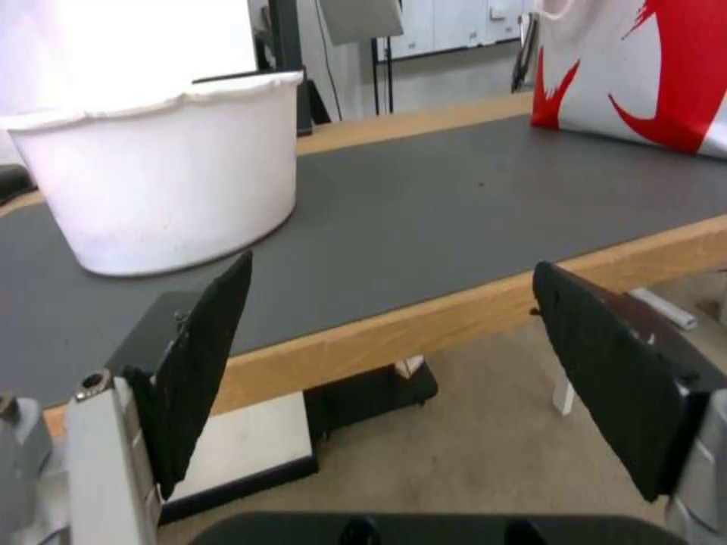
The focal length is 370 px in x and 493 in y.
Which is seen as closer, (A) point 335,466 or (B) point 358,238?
(B) point 358,238

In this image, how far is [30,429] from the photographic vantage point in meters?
0.071

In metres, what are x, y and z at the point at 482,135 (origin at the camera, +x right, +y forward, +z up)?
(0.174, 0.542, 0.152)

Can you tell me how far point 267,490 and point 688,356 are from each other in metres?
1.208

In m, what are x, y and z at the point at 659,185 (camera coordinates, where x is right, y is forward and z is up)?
(0.256, 0.317, 0.057)

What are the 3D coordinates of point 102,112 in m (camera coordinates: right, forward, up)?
(-0.150, 0.212, 0.070)

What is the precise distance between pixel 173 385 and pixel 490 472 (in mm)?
1197

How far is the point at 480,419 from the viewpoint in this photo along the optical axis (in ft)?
4.153

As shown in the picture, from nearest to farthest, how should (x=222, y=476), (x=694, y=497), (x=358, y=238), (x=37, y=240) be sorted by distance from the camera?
(x=694, y=497), (x=358, y=238), (x=37, y=240), (x=222, y=476)

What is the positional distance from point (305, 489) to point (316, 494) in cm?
4.0

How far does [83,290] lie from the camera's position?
10.28 inches

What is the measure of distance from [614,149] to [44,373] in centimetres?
52.6

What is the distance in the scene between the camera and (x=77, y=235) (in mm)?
258

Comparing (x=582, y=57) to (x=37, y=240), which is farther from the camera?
(x=582, y=57)

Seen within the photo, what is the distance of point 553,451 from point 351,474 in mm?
632

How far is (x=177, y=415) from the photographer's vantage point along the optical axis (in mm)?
83

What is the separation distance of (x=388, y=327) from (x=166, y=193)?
0.161 meters

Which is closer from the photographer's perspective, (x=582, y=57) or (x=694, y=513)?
(x=694, y=513)

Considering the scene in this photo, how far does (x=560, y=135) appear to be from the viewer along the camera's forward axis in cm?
49.8

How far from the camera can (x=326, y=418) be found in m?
1.267

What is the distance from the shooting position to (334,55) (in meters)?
2.873

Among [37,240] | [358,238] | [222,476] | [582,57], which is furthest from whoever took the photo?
[222,476]

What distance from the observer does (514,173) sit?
1.272 feet
